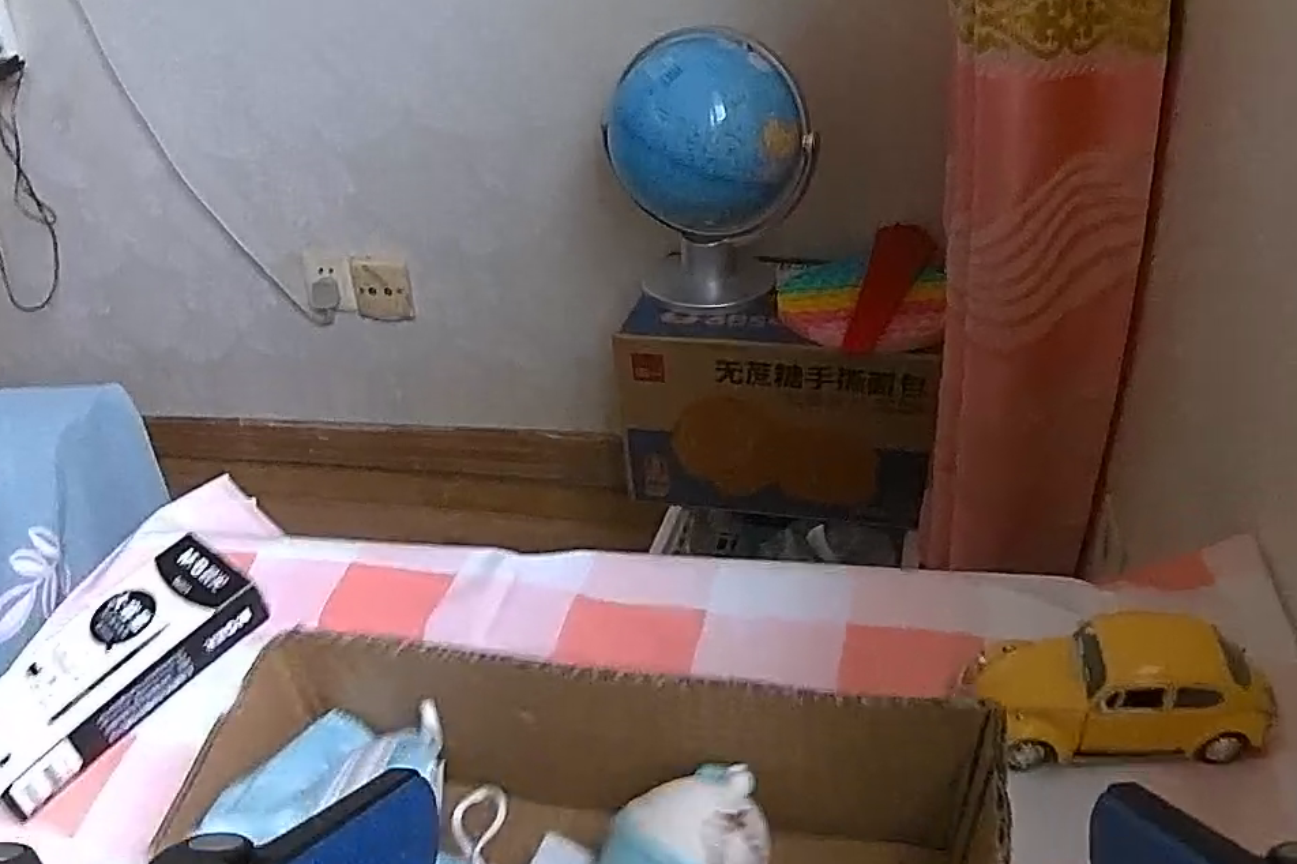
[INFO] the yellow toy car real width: 49 millimetres.
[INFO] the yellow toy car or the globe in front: The yellow toy car.
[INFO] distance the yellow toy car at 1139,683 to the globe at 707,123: 727 millimetres.
